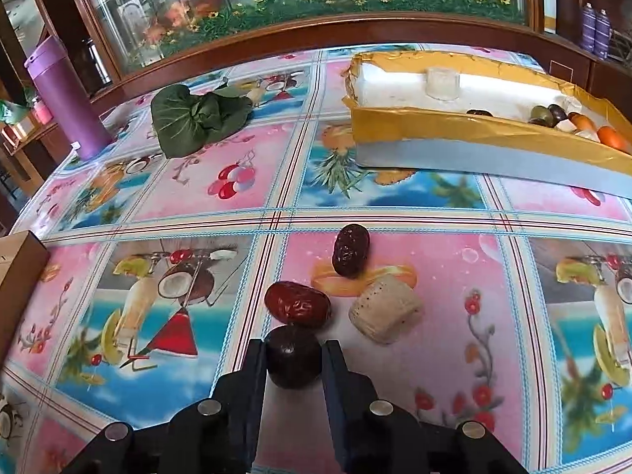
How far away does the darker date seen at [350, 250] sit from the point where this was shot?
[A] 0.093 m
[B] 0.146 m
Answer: B
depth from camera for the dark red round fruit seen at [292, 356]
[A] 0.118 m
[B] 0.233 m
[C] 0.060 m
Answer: A
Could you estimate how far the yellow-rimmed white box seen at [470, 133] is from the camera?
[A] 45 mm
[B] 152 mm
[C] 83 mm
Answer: B
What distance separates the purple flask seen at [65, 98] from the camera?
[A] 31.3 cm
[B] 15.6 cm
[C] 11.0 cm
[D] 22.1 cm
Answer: A
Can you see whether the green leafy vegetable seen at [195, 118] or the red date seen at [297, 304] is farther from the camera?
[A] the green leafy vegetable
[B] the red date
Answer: A
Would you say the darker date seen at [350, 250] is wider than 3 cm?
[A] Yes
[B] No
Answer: B
